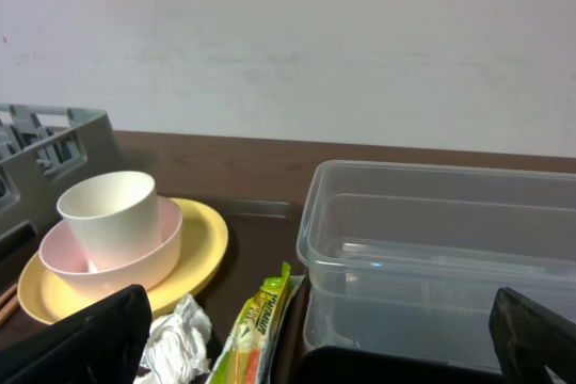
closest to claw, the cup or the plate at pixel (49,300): The cup
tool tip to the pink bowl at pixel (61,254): 30.2 centimetres
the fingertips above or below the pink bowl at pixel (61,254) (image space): Below
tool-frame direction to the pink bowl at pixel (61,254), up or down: Down
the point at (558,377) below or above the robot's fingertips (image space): Below
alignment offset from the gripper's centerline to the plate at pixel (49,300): 23.5 centimetres to the left, 14.2 centimetres down
